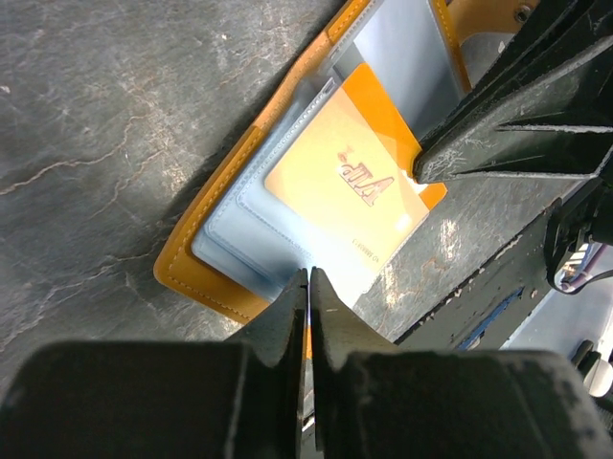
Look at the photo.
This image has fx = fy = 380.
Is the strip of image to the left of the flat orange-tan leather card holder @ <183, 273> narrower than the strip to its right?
yes
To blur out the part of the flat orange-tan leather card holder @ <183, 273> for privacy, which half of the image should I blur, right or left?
left
